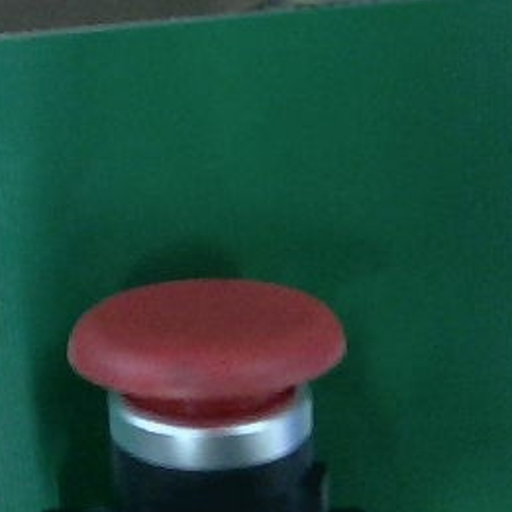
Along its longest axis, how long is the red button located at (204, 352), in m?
Estimated 0.041 m.
